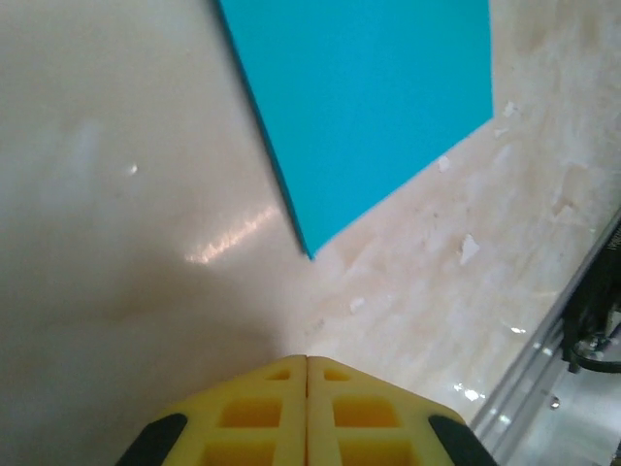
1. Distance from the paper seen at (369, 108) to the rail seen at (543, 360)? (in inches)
around 9.5 inches
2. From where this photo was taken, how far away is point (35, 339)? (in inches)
around 2.4 inches
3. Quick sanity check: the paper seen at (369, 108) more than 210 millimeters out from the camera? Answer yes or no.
no
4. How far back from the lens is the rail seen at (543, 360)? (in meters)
around 0.253 meters
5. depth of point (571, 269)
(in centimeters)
around 25.1 centimeters
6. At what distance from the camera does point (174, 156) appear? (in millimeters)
around 70 millimeters
